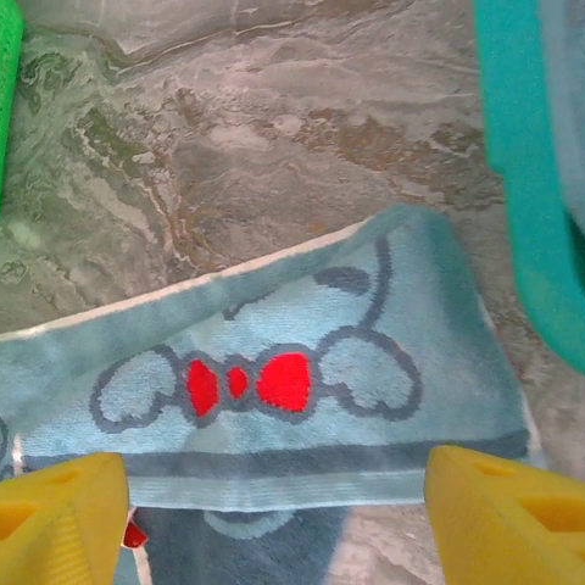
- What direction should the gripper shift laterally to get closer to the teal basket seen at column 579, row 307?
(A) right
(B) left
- A
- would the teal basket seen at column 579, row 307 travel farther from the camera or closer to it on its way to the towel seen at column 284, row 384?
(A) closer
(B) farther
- B
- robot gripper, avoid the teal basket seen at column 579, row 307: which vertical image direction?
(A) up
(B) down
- B
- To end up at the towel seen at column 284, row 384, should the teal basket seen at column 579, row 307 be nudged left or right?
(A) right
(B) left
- B
